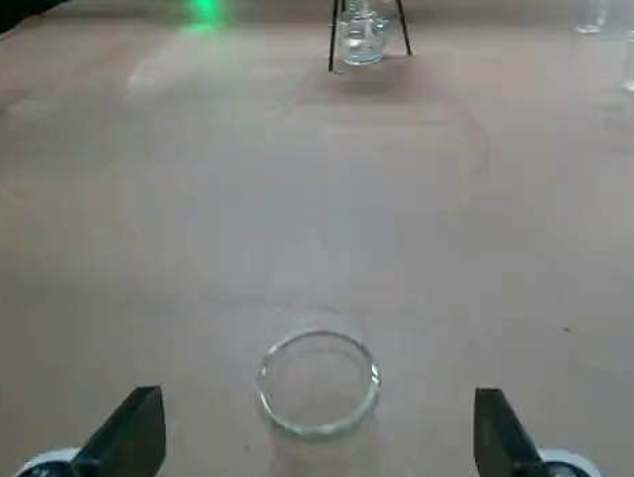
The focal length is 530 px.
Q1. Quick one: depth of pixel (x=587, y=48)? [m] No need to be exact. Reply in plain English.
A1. It's roughly 0.65 m from the lens.

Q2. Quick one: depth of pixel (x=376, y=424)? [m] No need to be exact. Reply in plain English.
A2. It's roughly 0.30 m from the lens.

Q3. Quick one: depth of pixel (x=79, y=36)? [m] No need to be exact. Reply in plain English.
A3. It's roughly 0.86 m from the lens.

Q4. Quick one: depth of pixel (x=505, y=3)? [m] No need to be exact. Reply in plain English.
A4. It's roughly 0.82 m from the lens.

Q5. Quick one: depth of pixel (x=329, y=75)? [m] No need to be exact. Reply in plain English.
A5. It's roughly 0.65 m from the lens.

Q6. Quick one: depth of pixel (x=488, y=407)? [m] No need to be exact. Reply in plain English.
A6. It's roughly 0.12 m from the lens.

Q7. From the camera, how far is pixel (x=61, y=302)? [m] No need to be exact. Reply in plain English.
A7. About 0.40 m.

